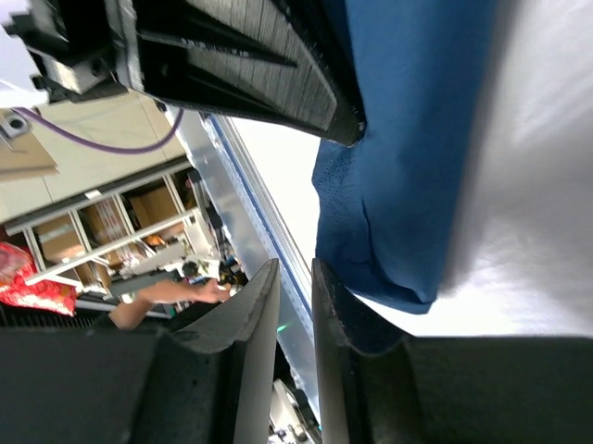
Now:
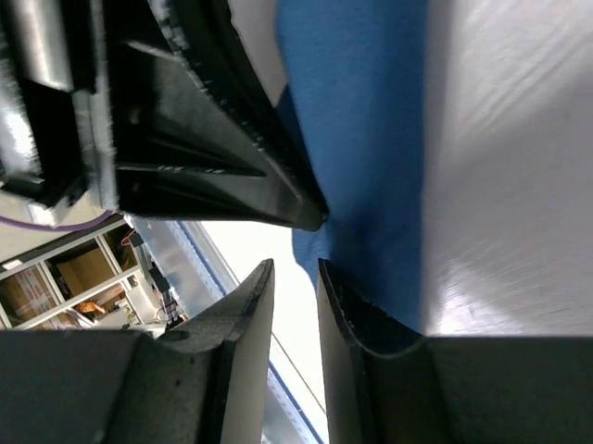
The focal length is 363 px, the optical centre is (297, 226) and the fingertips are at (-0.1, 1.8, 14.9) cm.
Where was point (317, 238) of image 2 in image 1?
[350, 154]
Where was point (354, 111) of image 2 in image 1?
out of view
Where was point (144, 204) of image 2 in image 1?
[171, 90]
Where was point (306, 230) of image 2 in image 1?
[339, 143]
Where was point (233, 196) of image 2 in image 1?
[261, 91]
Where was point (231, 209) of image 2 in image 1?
[259, 107]
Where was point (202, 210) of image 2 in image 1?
[230, 105]
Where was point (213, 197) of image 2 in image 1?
[242, 92]
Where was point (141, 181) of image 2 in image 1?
[169, 63]
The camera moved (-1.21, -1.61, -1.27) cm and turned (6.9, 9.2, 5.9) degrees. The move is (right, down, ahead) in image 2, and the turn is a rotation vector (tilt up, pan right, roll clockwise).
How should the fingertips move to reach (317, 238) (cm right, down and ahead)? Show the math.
Match in image 1: (350, 154)
Lens distortion: small
Without the rotation = (350, 154) rotated by (-6.9, -9.2, -5.9) degrees = (286, 197)
Disparity in y = 197 - 238 = -41 px
Pixels from centre = 197 - 226 = -29 px
Depth = (focal length * move down - pixels from centre * move ahead) / disparity = (363 * (-1.61) - (-29) * (-1.27)) / (-41) = (-584.43 - 36.83) / (-41) = -621.26 / (-41) = 15.2 cm
Right of the camera = (x - centre x) * depth / focal length = (317 - 297) * 15.2 / 363 = 0.8 cm
Down from the camera = (y - centre y) * depth / focal length = (238 - 226) * 15.2 / 363 = 0.5 cm
Offset = (right, down, depth) - fingertips = (0.8, 0.5, 15.2) - (-0.1, 1.8, 14.9) = (0.9, -1.3, 0.3) cm
If I closed now, would that point be between the fingertips? maybe
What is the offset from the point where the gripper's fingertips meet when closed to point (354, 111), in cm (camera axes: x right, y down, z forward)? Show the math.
Match in image 1: out of view, so can't triangulate
Depth by eye ~ 11.4 cm
Right of the camera = (x - centre x) * depth / focal length = (354 - 297) * 11.4 / 363 = 1.8 cm
Down from the camera = (y - centre y) * depth / focal length = (111 - 226) * 11.4 / 363 = -3.6 cm
Offset = (right, down, depth) - fingertips = (1.8, -3.6, 11.4) - (-0.1, 1.8, 14.9) = (1.9, -5.4, -3.5) cm
If I closed now, would that point be between the fingertips? no
